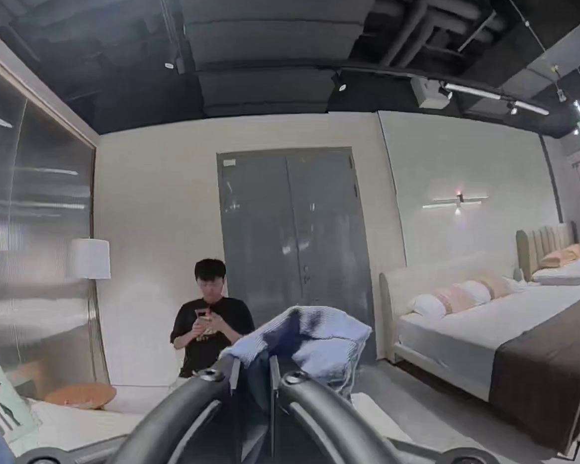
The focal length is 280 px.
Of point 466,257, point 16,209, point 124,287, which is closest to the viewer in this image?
point 16,209

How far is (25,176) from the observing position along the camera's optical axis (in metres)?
1.460

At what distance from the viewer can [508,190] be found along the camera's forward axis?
3319 millimetres

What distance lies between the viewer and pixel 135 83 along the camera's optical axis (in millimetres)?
2822

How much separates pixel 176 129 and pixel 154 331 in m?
2.147

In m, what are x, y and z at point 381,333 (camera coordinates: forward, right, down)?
(2.836, 1.004, 1.087)

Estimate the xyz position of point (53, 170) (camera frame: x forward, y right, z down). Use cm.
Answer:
(185.3, -204.5, -55.7)

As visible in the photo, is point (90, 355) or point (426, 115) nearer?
point (90, 355)

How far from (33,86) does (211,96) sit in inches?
66.28

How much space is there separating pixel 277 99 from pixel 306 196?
1.068 m

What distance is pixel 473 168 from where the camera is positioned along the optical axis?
327.3 centimetres

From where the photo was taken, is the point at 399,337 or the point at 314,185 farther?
the point at 314,185

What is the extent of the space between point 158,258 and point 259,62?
2057 mm

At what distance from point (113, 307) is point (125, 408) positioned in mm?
1035

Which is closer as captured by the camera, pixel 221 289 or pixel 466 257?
pixel 221 289

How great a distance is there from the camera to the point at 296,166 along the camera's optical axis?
2.943 meters

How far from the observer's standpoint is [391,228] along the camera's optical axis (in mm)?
2990

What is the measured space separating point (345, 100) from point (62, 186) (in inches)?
127.00

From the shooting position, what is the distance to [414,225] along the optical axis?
303.0cm

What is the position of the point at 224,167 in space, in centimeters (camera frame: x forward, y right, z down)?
(282.8, -67.1, -67.4)

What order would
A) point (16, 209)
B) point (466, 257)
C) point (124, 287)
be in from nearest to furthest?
1. point (16, 209)
2. point (124, 287)
3. point (466, 257)

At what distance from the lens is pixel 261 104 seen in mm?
2816

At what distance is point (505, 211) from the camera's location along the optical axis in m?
3.255
